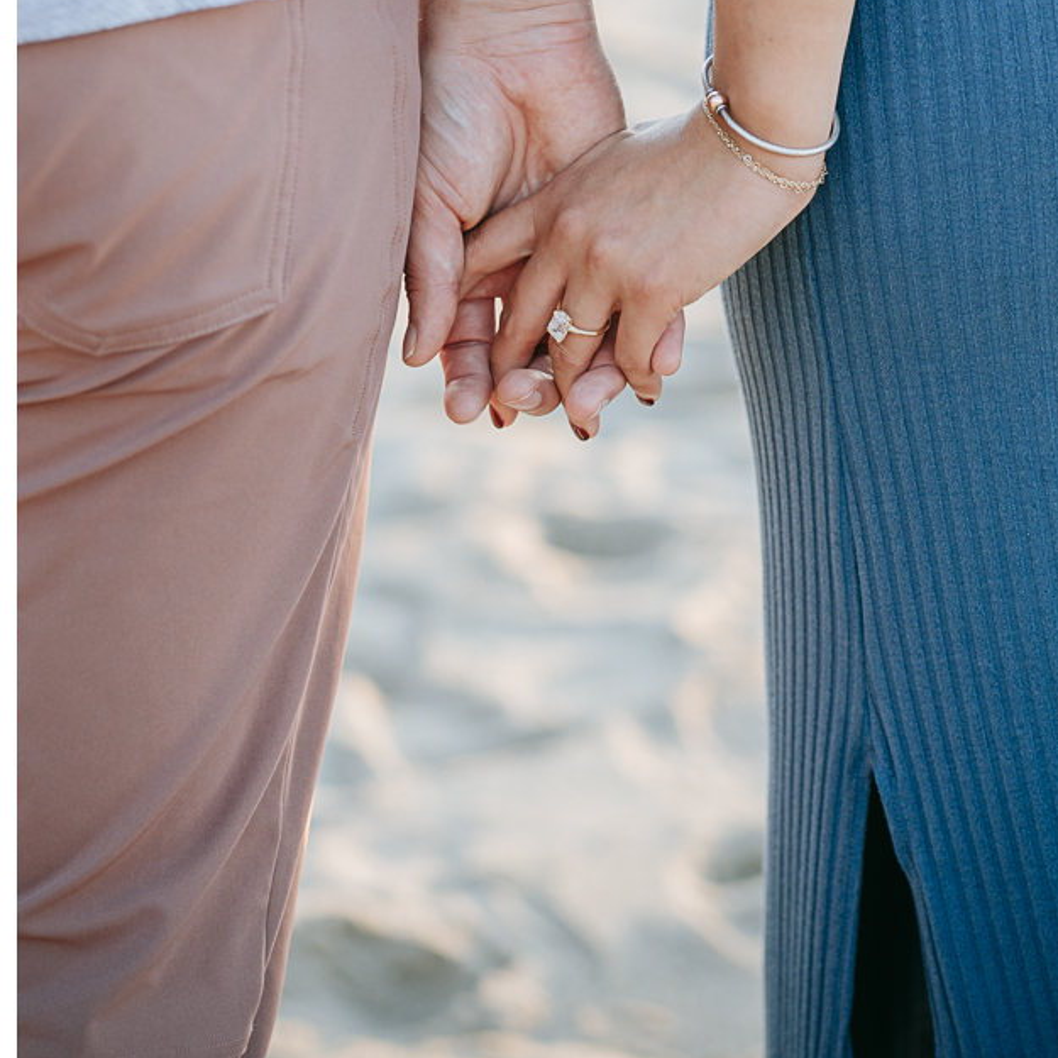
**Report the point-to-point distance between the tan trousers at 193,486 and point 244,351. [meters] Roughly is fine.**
0.05 m.

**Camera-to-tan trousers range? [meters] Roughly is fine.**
0.94 m.

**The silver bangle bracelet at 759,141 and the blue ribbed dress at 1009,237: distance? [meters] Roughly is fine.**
0.11 m.

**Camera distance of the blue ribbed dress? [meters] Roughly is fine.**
1.00 m.

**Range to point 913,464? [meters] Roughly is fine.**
1.04 m.

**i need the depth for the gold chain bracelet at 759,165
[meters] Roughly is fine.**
1.03 m.

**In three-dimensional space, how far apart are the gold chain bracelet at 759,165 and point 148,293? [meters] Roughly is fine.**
0.27 m.

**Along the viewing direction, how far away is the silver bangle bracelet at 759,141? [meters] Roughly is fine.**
1.03 m.

